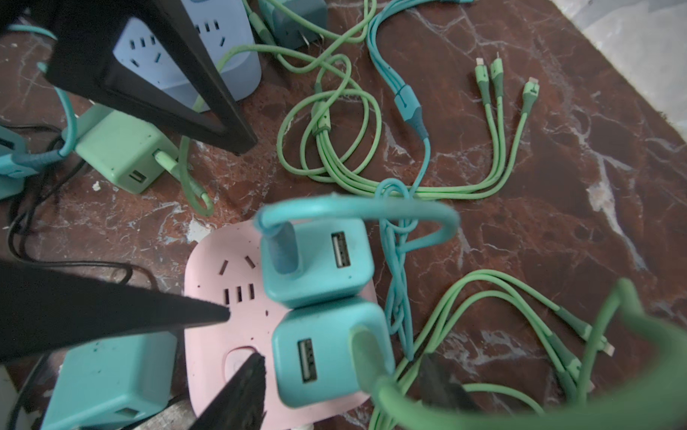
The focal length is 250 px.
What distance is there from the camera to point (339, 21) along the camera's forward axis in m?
0.226

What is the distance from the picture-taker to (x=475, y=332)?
16.4 cm

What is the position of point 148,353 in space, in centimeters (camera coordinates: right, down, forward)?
(-9.5, 6.3, 12.0)

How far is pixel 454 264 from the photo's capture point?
0.574 ft

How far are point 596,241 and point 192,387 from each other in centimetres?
27.2

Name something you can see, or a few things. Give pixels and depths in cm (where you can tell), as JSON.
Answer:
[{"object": "teal charger", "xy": [108, 383], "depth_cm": 10.9}, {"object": "pink socket", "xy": [222, 274], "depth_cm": 13.2}, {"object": "light blue socket", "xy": [206, 43]}, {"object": "green charger", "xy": [120, 152], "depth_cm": 15.0}]

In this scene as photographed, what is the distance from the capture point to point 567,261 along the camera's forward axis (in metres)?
0.182

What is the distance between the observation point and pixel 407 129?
0.201 m

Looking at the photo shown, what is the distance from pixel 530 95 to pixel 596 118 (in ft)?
0.207

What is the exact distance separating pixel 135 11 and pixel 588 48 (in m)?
0.341

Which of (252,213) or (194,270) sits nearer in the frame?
(194,270)

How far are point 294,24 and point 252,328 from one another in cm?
19.8

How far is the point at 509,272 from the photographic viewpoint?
177 mm

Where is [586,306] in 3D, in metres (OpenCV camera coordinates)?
(0.165, 0.058, 0.175)

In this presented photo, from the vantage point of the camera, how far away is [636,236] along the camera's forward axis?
19.2 cm

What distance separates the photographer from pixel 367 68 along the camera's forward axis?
0.214 meters

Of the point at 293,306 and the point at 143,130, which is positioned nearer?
the point at 293,306

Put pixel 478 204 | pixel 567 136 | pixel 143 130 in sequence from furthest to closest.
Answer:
pixel 567 136
pixel 478 204
pixel 143 130
